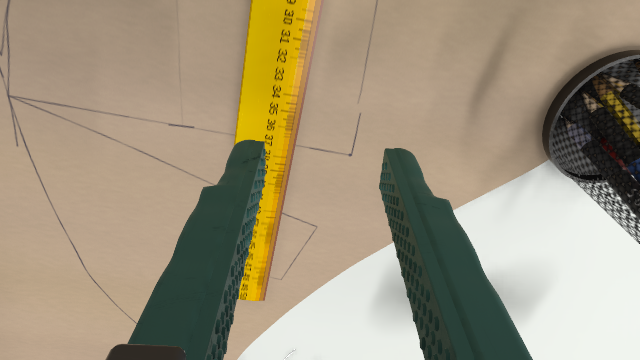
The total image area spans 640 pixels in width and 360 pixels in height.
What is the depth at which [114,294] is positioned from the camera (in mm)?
317

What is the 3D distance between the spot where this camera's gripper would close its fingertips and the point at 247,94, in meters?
0.094

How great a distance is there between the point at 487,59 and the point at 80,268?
291 mm

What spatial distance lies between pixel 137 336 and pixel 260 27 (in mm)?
179

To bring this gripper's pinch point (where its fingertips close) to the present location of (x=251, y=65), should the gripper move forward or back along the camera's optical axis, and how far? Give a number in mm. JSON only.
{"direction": "forward", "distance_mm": 66}

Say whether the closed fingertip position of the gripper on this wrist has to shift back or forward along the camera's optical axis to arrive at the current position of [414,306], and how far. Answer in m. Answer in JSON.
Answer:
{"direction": "back", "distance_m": 0.058}

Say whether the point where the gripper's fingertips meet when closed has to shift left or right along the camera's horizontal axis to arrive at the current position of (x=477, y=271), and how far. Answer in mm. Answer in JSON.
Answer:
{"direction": "right", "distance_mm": 35}

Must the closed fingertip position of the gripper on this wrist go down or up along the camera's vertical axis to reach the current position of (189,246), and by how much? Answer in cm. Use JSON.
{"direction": "down", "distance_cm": 2.1}

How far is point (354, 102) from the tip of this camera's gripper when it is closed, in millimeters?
93

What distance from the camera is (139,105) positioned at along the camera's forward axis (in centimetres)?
24.4

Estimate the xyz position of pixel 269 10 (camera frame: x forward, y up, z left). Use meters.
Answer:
(0.220, 0.085, 0.025)

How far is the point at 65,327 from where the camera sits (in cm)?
32.9

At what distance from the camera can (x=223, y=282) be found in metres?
0.093

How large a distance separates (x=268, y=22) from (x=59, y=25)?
0.339 ft

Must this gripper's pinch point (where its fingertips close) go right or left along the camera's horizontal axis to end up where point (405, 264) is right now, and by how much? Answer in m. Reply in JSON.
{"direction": "right", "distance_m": 0.022}

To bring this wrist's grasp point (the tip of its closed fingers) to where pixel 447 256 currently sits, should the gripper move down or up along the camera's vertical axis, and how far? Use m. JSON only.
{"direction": "down", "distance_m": 0.024}

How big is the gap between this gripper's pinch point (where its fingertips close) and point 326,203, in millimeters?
121

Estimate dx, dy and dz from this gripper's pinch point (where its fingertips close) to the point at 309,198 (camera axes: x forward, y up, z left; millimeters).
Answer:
(116, -18, 8)

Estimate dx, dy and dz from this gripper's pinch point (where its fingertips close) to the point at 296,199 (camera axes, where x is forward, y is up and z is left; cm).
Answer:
(11.6, -1.9, 1.6)

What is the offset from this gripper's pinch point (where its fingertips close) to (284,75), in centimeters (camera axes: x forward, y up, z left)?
(7.0, 5.0, 2.0)
